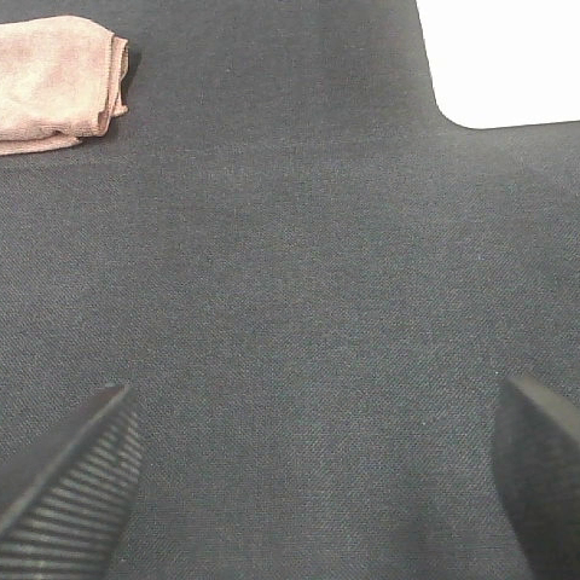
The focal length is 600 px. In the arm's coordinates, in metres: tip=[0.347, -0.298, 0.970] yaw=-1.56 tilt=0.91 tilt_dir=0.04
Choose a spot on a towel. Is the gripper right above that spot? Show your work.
Towel: pixel (19, 87)
Where the gripper would land: (322, 558)
Gap right in the picture ~ -0.223 m
Gap up in the picture ~ 0.328 m
Picture right, in the arm's axes = (cos(yaw), sin(yaw)) = (cos(-1.56), sin(-1.56)) = (0.011, -1.000)
Picture up, in the arm's axes = (-sin(yaw), cos(yaw)) = (1.000, 0.011)
Move = gap right * picture right + gap up * picture up = -0.223 * (0.011, -1.000) + 0.328 * (1.000, 0.011) = (0.326, 0.227) m
Goal = tip + move = (0.347, -0.298) + (0.326, 0.227) = (0.673, -0.071) m
Length of the move = sqrt(0.326**2 + 0.227**2) = 0.397 m
Lined up (within 0.02 m)? 0.397 >= 0.02, so no
